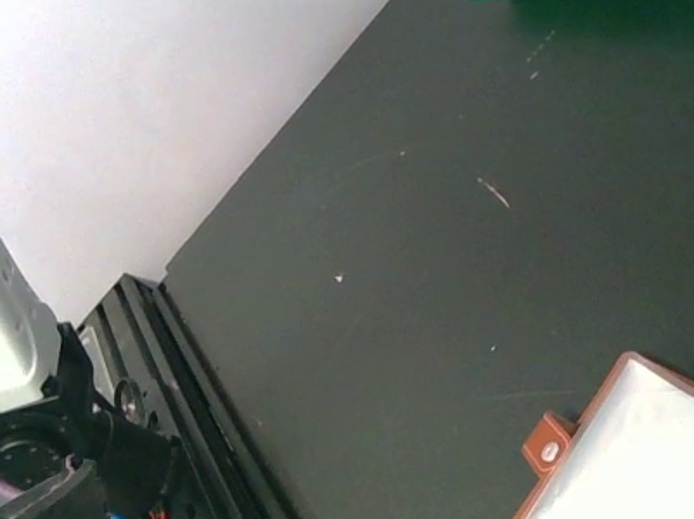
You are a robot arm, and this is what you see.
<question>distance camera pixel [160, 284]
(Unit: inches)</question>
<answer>Maybe 28.1 in.</answer>
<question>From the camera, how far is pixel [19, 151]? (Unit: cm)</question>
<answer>Pixel [19, 151] sits about 66.6 cm away.</answer>
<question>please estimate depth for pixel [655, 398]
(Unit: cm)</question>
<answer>Somewhere near 27.5 cm.</answer>
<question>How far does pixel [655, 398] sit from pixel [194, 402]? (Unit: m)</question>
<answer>Approximately 0.360 m.</answer>
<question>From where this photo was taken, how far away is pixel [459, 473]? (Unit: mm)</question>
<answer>Looks like 337 mm.</answer>
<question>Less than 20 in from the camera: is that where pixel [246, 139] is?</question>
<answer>no</answer>
